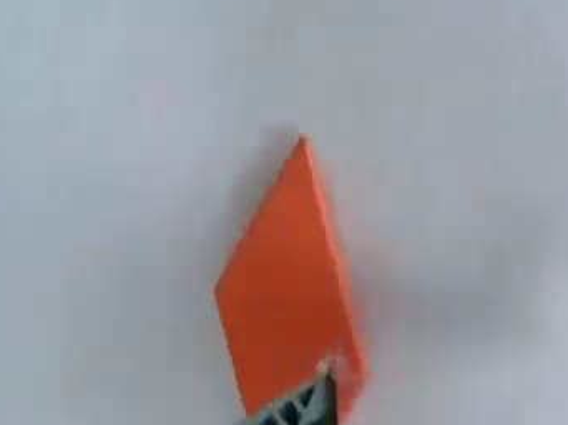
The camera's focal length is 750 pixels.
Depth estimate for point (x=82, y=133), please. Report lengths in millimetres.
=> 157
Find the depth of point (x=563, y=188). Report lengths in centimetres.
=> 14.0
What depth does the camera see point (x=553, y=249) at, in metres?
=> 0.139
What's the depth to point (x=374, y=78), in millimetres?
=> 148
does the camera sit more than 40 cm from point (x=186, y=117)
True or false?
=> False
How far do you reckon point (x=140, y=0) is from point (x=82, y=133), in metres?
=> 0.029
